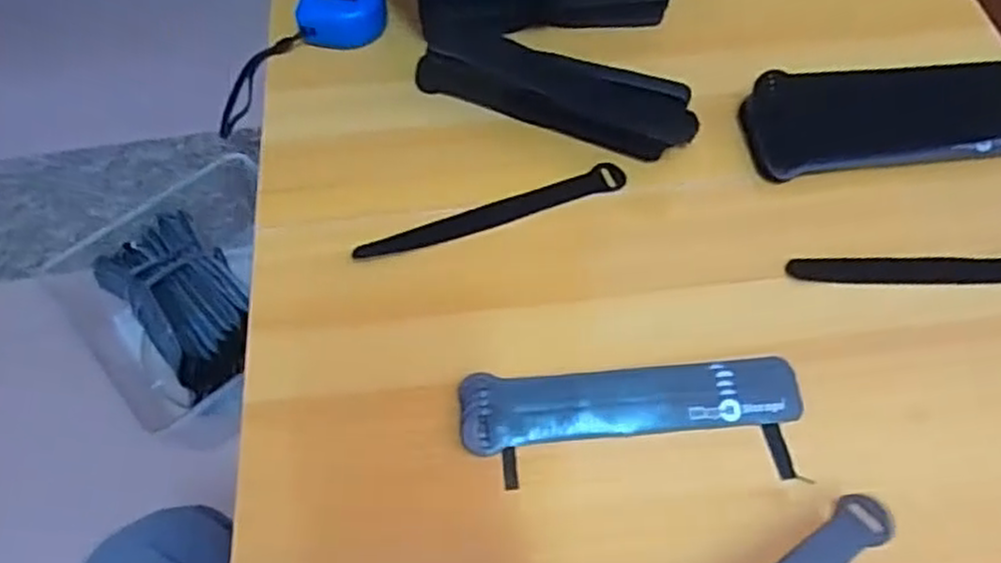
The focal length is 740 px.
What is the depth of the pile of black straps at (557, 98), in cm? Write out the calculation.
Edge pixels: (425, 53), (694, 137)
Real size ≈ 20.8 cm
Size in pixels = √((694 - 425)² + (137 - 53)²) = 282 px
Depth = focal length · real size / size in pixels = 740 · 20.8 / 282 = 54.6 cm
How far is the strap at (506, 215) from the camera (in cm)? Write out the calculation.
Edge pixels: (351, 256), (623, 172)
Real size ≈ 20.1 cm
Size in pixels = √((623 - 351)² + (256 - 172)²) = 285 px
Depth = focal length · real size / size in pixels = 740 · 20.1 / 285 = 52.2 cm
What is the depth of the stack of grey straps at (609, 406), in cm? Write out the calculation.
Edge pixels: (459, 417), (801, 395)
Real size ≈ 20.6 cm
Size in pixels = √((801 - 459)² + (417 - 395)²) = 343 px
Depth = focal length · real size / size in pixels = 740 · 20.6 / 343 = 44.4 cm
